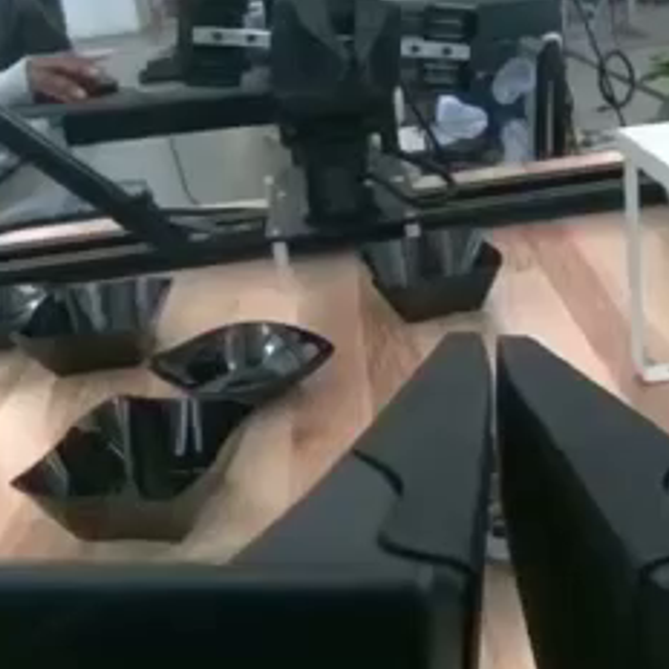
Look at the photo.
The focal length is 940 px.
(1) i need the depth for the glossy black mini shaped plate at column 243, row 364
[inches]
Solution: Close to 20.7 in.
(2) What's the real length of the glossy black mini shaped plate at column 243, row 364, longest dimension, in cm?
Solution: I'd say 9.5 cm.
